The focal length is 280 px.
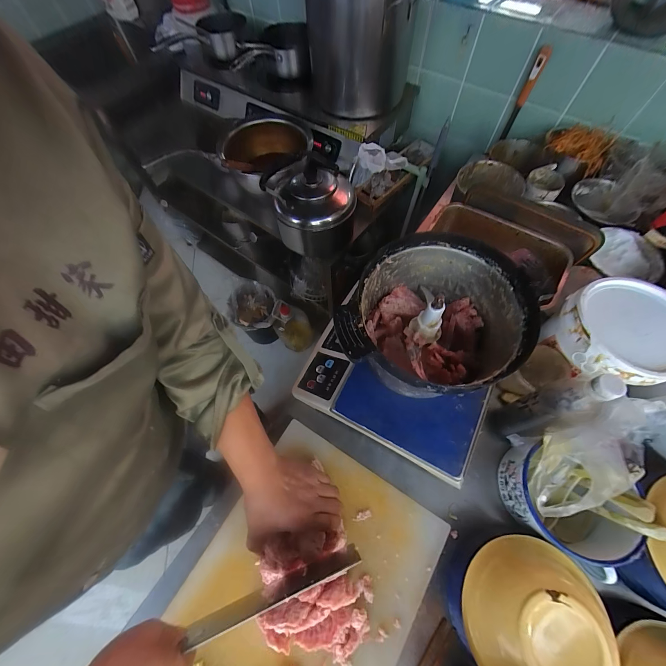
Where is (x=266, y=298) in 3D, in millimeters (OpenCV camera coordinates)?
(-302, -155, 1277)

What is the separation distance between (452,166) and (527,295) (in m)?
0.943

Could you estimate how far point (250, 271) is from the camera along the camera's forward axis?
1.425 meters

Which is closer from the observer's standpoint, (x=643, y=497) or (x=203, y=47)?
(x=643, y=497)

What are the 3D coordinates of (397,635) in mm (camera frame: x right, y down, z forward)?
(96, 452, 419)

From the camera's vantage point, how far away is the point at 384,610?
43.2 cm

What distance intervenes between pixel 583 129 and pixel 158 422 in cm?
104.4

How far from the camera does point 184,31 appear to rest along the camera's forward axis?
1.032 meters

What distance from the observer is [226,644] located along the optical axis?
421 millimetres

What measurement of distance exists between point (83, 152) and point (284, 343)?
129.7 cm

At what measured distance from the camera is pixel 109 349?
0.607ft

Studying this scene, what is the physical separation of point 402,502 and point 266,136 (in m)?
1.032

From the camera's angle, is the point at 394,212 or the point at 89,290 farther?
the point at 394,212

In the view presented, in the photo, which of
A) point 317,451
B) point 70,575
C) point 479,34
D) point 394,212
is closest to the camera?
point 70,575

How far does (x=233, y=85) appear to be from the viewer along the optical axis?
100.1 centimetres

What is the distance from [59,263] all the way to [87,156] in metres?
0.062

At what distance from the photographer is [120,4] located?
55.42 inches

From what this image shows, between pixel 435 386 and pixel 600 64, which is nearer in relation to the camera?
pixel 435 386

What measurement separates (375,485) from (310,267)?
0.737 m

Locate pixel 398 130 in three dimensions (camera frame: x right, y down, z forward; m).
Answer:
(0.201, -0.624, 0.867)

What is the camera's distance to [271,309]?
1233 millimetres

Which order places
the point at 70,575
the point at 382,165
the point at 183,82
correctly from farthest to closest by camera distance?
the point at 183,82
the point at 382,165
the point at 70,575

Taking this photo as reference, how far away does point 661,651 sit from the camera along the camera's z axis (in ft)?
1.230
